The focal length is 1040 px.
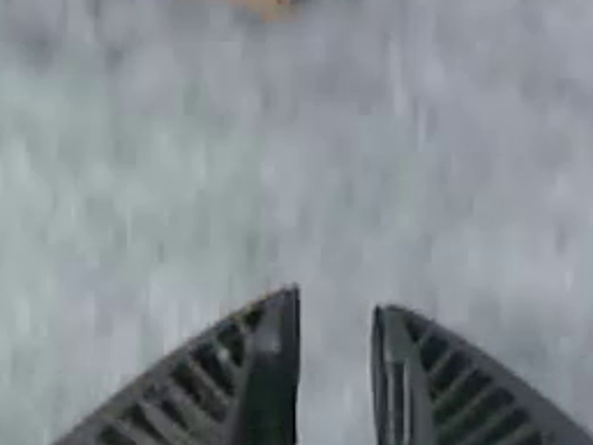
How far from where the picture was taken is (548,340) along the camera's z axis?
0.231 metres

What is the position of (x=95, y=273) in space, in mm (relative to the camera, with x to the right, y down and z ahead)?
(-45, 11, 246)

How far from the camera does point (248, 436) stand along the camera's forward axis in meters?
0.111

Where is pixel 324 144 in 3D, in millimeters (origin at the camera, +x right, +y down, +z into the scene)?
(7, -19, 255)

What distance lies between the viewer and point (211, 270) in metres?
0.244

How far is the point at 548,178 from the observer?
24.7 centimetres

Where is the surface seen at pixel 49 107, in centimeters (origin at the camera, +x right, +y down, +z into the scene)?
(-6.1, -2.9, 26.5)

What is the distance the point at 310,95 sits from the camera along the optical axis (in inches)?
10.28

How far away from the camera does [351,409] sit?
0.229 metres

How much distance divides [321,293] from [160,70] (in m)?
0.074

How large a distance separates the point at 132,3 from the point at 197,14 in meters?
0.018

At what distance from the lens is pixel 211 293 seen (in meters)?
0.242

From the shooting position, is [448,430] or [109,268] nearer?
[448,430]

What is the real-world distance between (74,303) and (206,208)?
1.40 inches

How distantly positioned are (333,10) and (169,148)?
0.186 feet

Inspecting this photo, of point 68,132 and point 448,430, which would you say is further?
point 68,132

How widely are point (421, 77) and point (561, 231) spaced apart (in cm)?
5.4

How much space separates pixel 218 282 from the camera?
0.243 metres

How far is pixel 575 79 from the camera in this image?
258 mm
